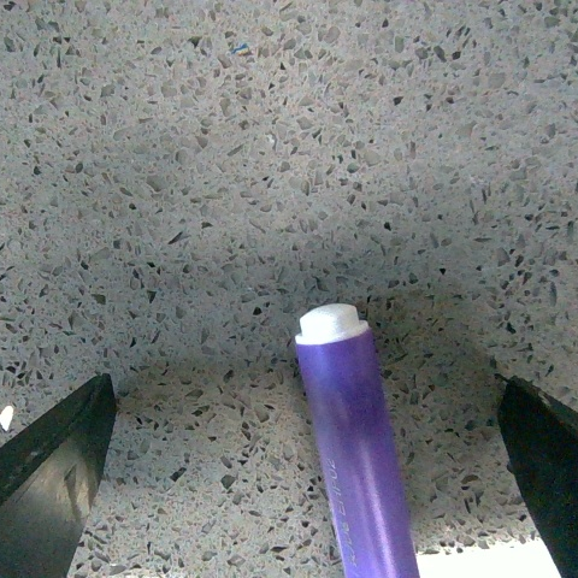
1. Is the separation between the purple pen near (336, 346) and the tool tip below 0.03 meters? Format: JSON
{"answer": true}
